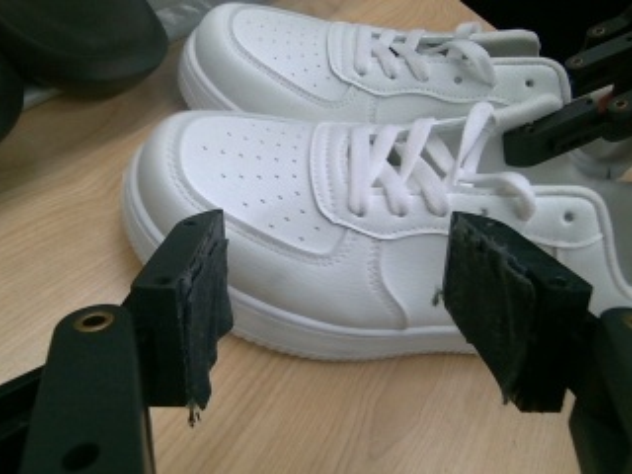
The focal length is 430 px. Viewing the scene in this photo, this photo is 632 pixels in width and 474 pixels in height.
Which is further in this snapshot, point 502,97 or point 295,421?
point 502,97

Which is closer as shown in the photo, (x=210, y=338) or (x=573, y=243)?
(x=210, y=338)

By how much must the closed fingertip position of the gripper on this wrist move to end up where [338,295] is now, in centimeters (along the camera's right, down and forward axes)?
(0.4, 1.7, 5.9)

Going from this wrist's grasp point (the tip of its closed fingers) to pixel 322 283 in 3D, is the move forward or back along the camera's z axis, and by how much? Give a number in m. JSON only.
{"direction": "forward", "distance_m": 0.056}

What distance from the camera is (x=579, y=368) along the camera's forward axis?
74 mm

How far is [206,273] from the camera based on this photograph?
0.277ft

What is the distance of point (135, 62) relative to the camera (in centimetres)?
21.3

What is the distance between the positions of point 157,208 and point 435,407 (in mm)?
164

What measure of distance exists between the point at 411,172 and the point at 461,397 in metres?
0.12

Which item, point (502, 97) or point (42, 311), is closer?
point (42, 311)

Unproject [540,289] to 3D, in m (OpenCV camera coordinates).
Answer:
(0.038, 0.009, 0.075)

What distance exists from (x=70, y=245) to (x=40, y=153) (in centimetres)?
5.5

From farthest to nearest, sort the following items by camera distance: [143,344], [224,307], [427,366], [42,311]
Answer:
[427,366], [42,311], [224,307], [143,344]

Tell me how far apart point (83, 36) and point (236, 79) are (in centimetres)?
7.6

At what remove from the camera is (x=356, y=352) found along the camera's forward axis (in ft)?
0.64

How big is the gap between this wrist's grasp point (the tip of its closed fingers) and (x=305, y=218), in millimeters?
57

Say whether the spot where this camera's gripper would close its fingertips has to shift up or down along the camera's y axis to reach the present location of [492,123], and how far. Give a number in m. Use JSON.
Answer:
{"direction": "up", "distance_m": 0.060}

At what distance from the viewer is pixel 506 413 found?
23.2 centimetres

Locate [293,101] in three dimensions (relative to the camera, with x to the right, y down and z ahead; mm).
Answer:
(-12, -71, 225)

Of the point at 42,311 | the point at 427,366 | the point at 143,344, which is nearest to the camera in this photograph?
the point at 143,344

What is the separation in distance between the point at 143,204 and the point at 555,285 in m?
0.14

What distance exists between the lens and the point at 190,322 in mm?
72

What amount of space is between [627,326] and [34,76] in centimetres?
23.5

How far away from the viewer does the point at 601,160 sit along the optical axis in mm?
228

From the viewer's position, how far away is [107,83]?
0.20 m

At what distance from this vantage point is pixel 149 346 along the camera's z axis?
69 mm

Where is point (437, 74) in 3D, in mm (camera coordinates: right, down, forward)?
(65, -88, 234)
